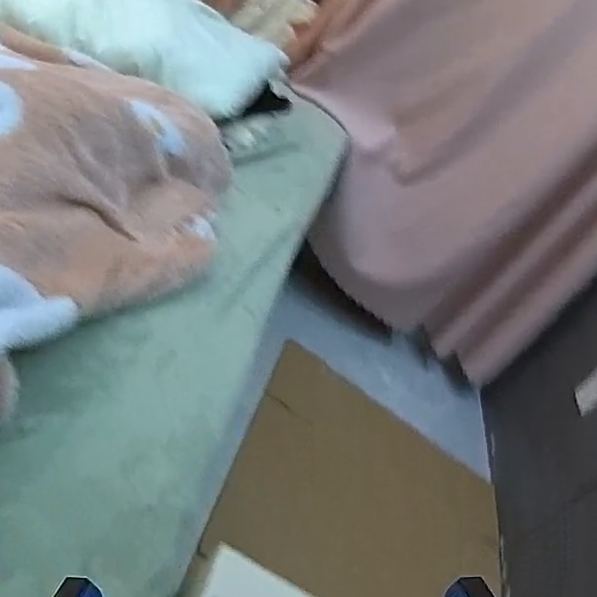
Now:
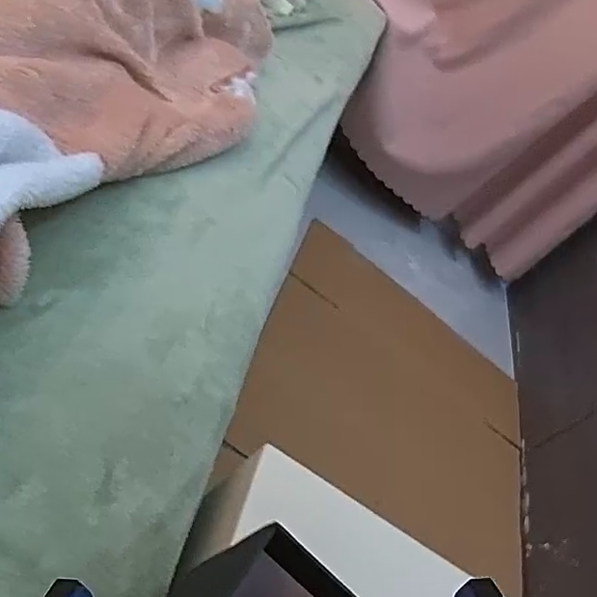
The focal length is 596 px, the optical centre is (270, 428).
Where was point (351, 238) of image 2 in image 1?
[324, 356]
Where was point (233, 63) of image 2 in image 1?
[195, 201]
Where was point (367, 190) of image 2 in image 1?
[339, 308]
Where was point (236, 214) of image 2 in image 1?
[197, 345]
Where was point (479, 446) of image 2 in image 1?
[456, 548]
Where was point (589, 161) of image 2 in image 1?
[549, 260]
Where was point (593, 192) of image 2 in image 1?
[555, 290]
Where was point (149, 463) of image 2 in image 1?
[120, 561]
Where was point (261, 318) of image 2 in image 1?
[220, 438]
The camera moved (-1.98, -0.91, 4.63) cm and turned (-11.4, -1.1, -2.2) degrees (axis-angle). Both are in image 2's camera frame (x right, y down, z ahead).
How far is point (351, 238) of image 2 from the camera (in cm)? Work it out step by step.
In image 1: (324, 356)
Lens distortion: too large to triangulate
Depth by eye ~ 133.7 cm
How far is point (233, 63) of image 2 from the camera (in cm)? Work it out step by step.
In image 1: (195, 201)
Lens distortion: too large to triangulate
Depth by eye ~ 41.8 cm
